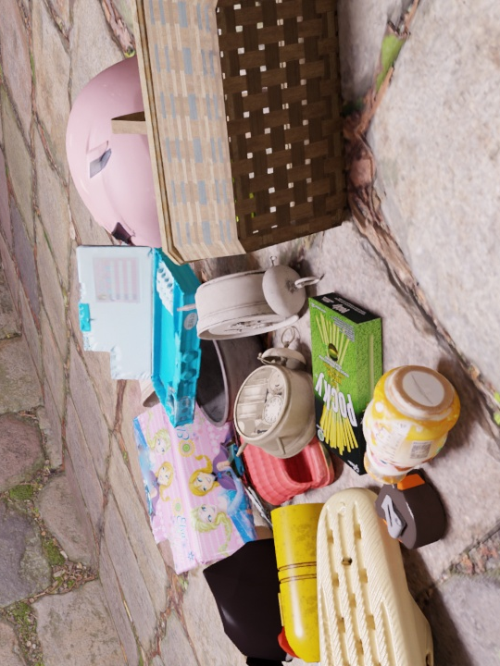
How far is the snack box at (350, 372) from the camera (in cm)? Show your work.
Endpoints: (344, 296), (352, 469)
Physical size ≈ 15.7 cm
Size in pixels = √((352 − 344)² + (469 − 296)²) = 173 px
Focal length ≈ 850 px
Distance = focal length × physical size ÷ size in pixels = 850 × 15.7 ÷ 173 = 77.1 cm
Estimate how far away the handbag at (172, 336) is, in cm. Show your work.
Endpoints: (176, 264), (174, 425)
Physical size ≈ 22.1 cm
Size in pixels = √((176 − 174)² + (425 − 264)²) = 161 px
Distance = focal length × physical size ÷ size in pixels = 850 × 22.1 ÷ 161 = 116.7 cm
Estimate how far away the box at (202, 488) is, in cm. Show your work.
Endpoints: (160, 404), (203, 565)
Physical size ≈ 21.4 cm
Size in pixels = √((203 − 160)² + (565 − 404)²) = 167 px
Distance = focal length × physical size ÷ size in pixels = 850 × 21.4 ÷ 167 = 108.9 cm
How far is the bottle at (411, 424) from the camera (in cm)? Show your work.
Endpoints: (396, 367), (396, 482)
Physical size ≈ 9.0 cm
Size in pixels = 482 − 367 = 115 px
Distance = focal length × physical size ÷ size in pixels = 850 × 9.0 ÷ 115 = 66.5 cm
